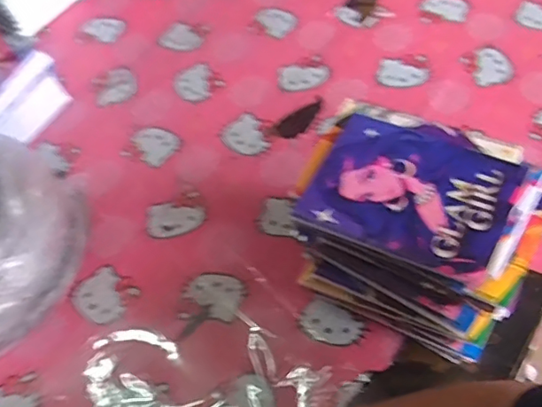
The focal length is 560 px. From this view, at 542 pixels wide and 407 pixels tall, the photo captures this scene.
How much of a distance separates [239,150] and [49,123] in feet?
1.080

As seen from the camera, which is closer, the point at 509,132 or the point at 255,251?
the point at 255,251

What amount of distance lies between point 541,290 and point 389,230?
25.7 cm

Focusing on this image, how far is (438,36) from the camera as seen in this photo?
3.146 ft

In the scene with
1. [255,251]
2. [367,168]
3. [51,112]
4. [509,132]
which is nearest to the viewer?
[367,168]

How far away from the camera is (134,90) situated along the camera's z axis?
98.7 cm

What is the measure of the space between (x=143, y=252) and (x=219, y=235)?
107mm

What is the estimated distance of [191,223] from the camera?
2.600ft

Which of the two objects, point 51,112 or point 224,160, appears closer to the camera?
point 224,160

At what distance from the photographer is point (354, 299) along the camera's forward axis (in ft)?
1.998

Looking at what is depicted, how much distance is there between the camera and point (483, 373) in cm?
59.4

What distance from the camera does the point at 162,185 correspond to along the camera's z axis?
0.847 m

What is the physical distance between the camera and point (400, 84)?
0.914 metres

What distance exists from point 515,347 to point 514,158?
0.703 ft

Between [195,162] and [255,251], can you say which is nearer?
[255,251]

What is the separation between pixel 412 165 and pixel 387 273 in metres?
0.112

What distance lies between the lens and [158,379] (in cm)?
66.7

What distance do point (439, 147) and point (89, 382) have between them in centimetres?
48.6

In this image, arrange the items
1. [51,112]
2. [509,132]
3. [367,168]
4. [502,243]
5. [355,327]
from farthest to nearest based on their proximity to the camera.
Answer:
[51,112] → [509,132] → [355,327] → [367,168] → [502,243]

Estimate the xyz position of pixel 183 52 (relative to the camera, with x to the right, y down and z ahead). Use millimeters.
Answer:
(-145, -252, 1029)

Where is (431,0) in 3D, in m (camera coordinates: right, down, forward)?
(0.286, -0.351, 1.019)

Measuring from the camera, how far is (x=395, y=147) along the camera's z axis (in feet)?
1.921

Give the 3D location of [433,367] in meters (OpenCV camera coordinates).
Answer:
(0.188, 0.189, 0.611)
